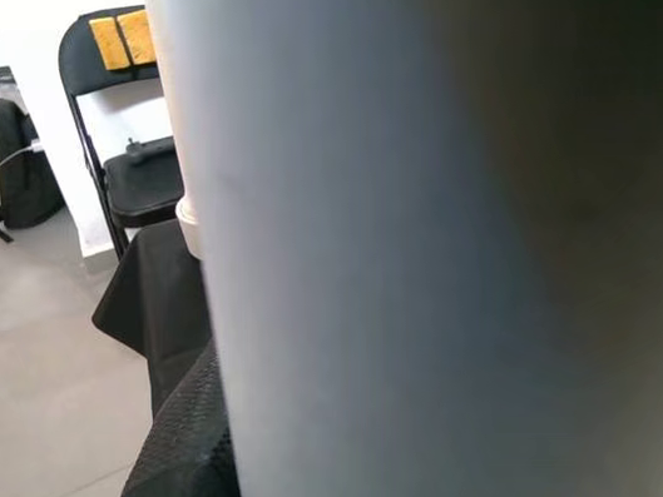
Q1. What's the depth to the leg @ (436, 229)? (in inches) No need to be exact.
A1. approx. 2 inches

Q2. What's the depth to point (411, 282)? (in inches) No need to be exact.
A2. approx. 2 inches

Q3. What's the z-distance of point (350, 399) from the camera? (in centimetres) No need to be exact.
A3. approx. 6 centimetres

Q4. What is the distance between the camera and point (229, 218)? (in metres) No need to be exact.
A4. approx. 0.06 metres

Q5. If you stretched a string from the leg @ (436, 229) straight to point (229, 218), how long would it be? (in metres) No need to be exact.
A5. approx. 0.02 metres

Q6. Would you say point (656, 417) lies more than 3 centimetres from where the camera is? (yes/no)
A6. yes

